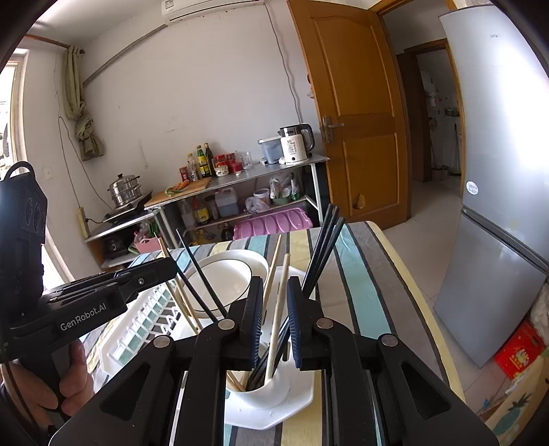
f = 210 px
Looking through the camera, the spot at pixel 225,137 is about 1.49m away.
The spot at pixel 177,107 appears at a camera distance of 1.33m.
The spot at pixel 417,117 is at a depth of 2.04m.
